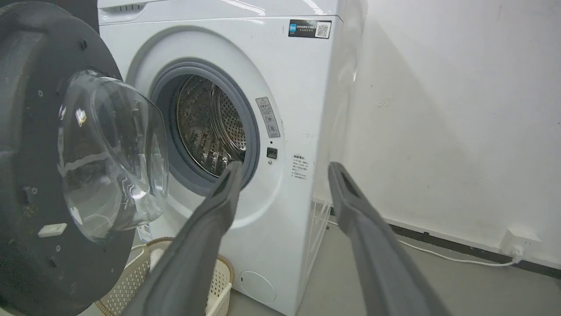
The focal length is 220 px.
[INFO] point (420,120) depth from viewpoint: 0.763 metres
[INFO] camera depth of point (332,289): 0.687 metres
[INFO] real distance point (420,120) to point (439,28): 0.293 metres
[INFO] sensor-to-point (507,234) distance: 0.759 metres
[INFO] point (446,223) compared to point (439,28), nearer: point (439,28)
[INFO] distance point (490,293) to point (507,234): 0.232 metres
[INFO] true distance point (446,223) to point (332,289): 0.543 metres
